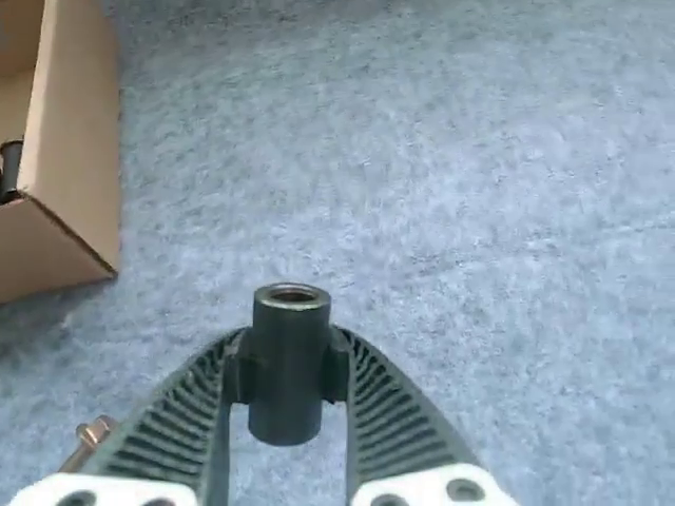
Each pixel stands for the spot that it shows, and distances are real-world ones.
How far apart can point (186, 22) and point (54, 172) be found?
191 millimetres

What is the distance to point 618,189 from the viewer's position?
22.3 cm

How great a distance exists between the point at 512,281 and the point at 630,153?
0.09m

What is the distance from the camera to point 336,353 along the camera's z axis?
11.4 cm

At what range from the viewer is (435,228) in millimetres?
225

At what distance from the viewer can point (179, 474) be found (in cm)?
7.9

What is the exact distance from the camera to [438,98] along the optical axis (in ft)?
0.88

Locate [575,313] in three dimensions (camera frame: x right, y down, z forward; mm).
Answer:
(99, 28, 196)

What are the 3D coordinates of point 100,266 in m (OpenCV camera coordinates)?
(-0.103, 0.010, 0.217)

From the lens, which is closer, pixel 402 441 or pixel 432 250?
pixel 402 441

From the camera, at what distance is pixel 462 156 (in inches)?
9.64

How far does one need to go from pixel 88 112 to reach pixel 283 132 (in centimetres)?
9.8

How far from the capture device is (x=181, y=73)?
1.003ft

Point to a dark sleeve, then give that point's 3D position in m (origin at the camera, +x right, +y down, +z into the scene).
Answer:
(287,369), at (-0.010, 0.029, 0.111)

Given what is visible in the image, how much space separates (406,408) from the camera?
0.309ft

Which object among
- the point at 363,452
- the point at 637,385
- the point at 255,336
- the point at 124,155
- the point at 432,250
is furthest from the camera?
the point at 124,155

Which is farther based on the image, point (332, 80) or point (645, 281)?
point (332, 80)
